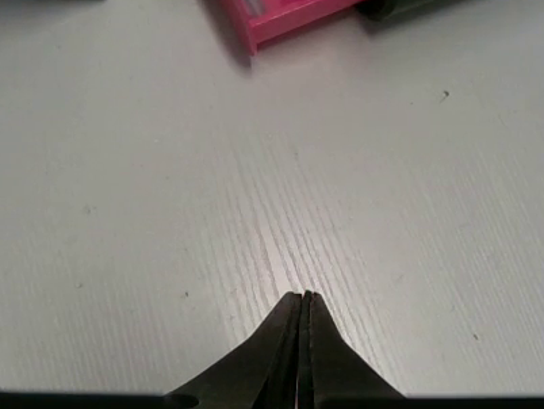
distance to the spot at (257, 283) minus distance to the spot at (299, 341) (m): 0.174
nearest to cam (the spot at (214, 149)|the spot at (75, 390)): spot at (75, 390)
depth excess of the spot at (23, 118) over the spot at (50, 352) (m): 0.045
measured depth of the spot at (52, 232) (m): 0.287
